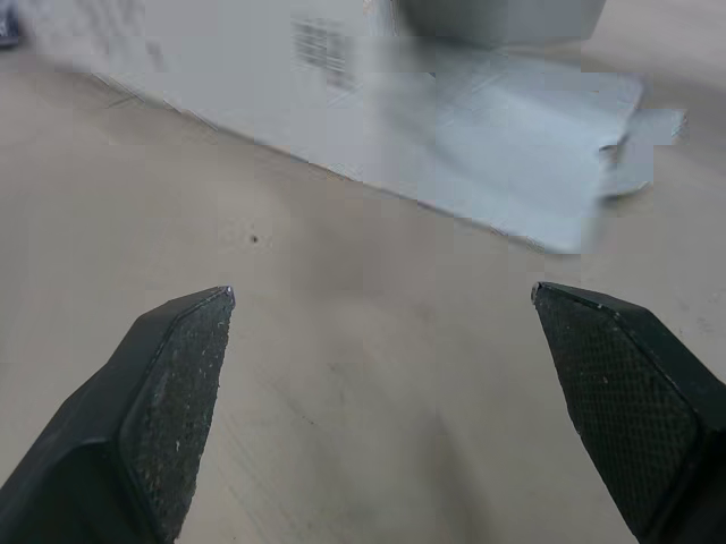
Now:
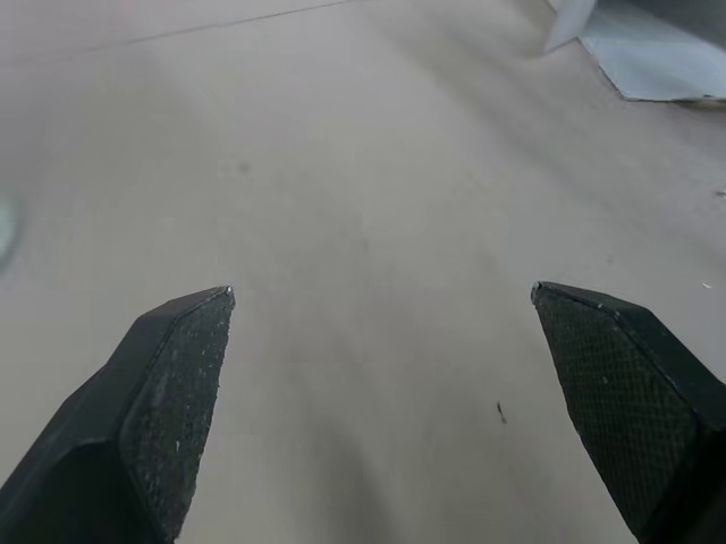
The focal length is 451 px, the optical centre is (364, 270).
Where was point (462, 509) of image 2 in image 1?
out of view
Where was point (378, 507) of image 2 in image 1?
out of view
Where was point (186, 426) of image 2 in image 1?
on the gripper
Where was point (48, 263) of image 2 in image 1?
[37, 413]
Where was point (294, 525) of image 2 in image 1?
out of view
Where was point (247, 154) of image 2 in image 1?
[270, 228]
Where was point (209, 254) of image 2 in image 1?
[235, 374]
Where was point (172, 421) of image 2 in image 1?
on the gripper
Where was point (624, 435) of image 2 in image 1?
on the gripper
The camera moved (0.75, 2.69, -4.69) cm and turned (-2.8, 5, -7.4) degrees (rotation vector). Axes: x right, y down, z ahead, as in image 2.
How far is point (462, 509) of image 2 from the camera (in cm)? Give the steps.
In image 1: out of view, so can't triangulate
Depth by eye ≈ 13.3 cm
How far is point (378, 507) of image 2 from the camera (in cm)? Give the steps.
In image 1: out of view, so can't triangulate
Depth by eye ≈ 13.7 cm
